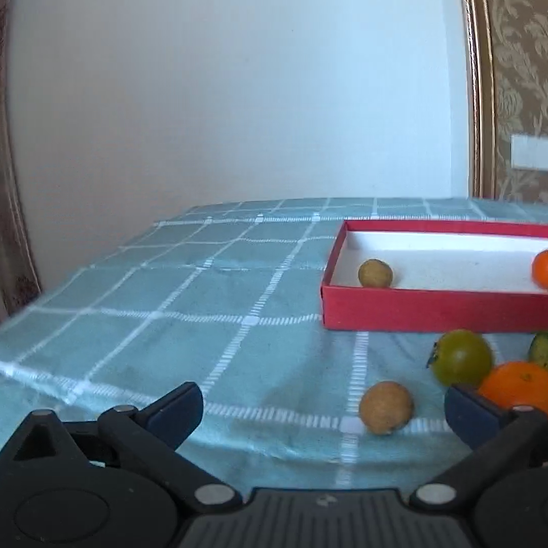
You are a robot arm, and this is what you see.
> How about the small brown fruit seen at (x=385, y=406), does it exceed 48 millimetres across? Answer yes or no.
no
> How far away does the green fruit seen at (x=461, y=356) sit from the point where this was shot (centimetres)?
about 19.0 centimetres
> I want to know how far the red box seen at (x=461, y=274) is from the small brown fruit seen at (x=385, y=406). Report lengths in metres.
about 0.218 metres
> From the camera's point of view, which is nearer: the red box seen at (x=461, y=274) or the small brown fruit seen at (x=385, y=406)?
the small brown fruit
